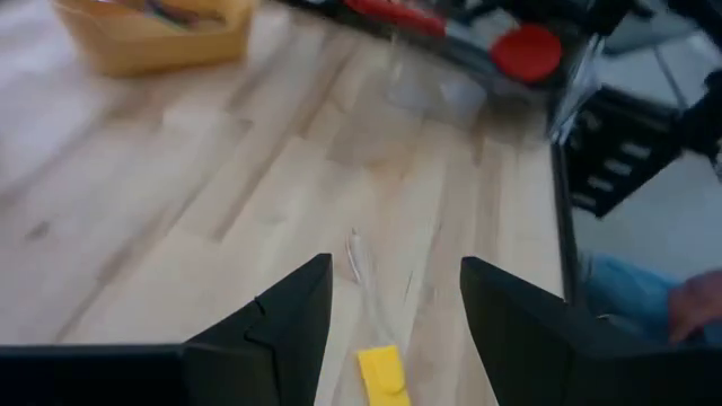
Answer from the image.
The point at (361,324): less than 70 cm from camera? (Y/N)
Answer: Y
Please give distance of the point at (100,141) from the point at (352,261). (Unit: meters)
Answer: Roughly 0.265 m
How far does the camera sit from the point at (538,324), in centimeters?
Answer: Roughly 6.6 cm
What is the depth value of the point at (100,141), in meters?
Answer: Roughly 0.344 m
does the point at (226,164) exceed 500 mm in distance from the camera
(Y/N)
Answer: N
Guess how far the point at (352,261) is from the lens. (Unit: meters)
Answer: Roughly 0.338 m
